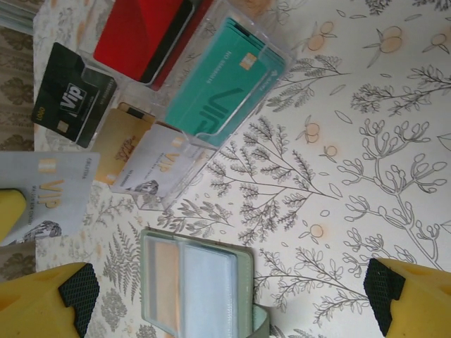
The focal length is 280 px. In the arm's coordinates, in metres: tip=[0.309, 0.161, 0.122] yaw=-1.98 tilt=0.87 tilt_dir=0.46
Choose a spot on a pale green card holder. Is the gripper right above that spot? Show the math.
Pale green card holder: at (194, 286)
Spot straight below the gripper: (344, 232)
Error right in the image ≈ -0.135 m
Error up in the image ≈ -0.060 m
Image right, in the arm's axes = (cos(yaw), sin(yaw)) = (cos(-1.98), sin(-1.98)) = (-0.398, -0.917)
Image up, in the arm's axes = (-sin(yaw), cos(yaw)) = (0.917, -0.398)
Move = error right × image right + error up × image up = -0.135 × (-0.398, -0.917) + (-0.060) × (0.917, -0.398) = (-0.001, 0.148) m
Target = tip + move = (0.309, 0.161) + (-0.001, 0.148) = (0.308, 0.309) m
Length of the move = √((-0.001)² + 0.148²) = 0.148 m
Lined up (within 0.02 m)? 0.148 ≥ 0.02, so no
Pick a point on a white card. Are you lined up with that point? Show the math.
White card: at (46, 200)
Spot straight below the gripper: (344, 232)
Error right in the image ≈ -0.138 m
Error up in the image ≈ 0.024 m
Image right, in the arm's axes = (cos(yaw), sin(yaw)) = (cos(-1.98), sin(-1.98)) = (-0.398, -0.917)
Image up, in the arm's axes = (-sin(yaw), cos(yaw)) = (0.917, -0.398)
Move = error right × image right + error up × image up = -0.138 × (-0.398, -0.917) + 0.024 × (0.917, -0.398) = (0.077, 0.117) m
Target = tip + move = (0.309, 0.161) + (0.077, 0.117) = (0.386, 0.278) m
Length of the move = √(0.077² + 0.117²) = 0.140 m
Lined up (within 0.02 m)? 0.140 ≥ 0.02, so no
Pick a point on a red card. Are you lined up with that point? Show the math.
Red card: at (141, 32)
Spot straight below the gripper: (344, 232)
Error right in the image ≈ -0.106 m
Error up in the image ≈ 0.142 m
Image right, in the arm's axes = (cos(yaw), sin(yaw)) = (cos(-1.98), sin(-1.98)) = (-0.398, -0.917)
Image up, in the arm's axes = (-sin(yaw), cos(yaw)) = (0.917, -0.398)
Move = error right × image right + error up × image up = -0.106 × (-0.398, -0.917) + 0.142 × (0.917, -0.398) = (0.172, 0.041) m
Target = tip + move = (0.309, 0.161) + (0.172, 0.041) = (0.481, 0.202) m
Length of the move = √(0.172² + 0.041²) = 0.177 m
Lined up (within 0.02 m)? 0.177 ≥ 0.02, so no
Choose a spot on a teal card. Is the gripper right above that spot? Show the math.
Teal card: at (223, 78)
Spot straight below the gripper: (344, 232)
Error right in the image ≈ -0.068 m
Error up in the image ≈ 0.110 m
Image right, in the arm's axes = (cos(yaw), sin(yaw)) = (cos(-1.98), sin(-1.98)) = (-0.398, -0.917)
Image up, in the arm's axes = (-sin(yaw), cos(yaw)) = (0.917, -0.398)
Move = error right × image right + error up × image up = -0.068 × (-0.398, -0.917) + 0.110 × (0.917, -0.398) = (0.128, 0.019) m
Target = tip + move = (0.309, 0.161) + (0.128, 0.019) = (0.437, 0.180) m
Length of the move = √(0.128² + 0.019²) = 0.129 m
Lined up (within 0.02 m)? 0.129 ≥ 0.02, so no
